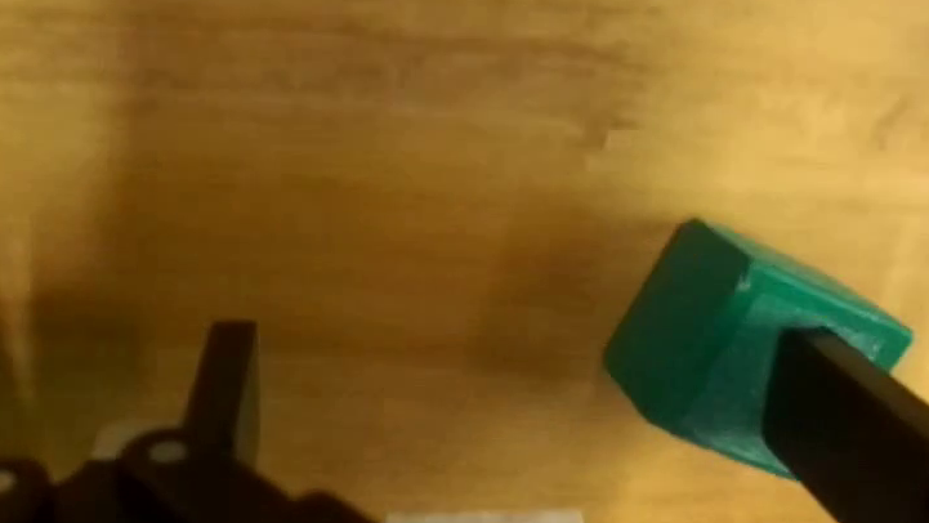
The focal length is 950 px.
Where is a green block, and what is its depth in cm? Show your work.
Location: (729, 293)
Endpoints: (697, 444), (805, 267)
Apparent size = √((805 - 697)² + (444 - 267)²) = 207 px
True size ≈ 3.4 cm
Depth = focal length · true size / apparent size = 950 · 3.4 / 207 = 15.6 cm
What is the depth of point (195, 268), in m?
0.163
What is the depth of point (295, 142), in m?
0.157
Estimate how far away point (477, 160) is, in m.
0.162
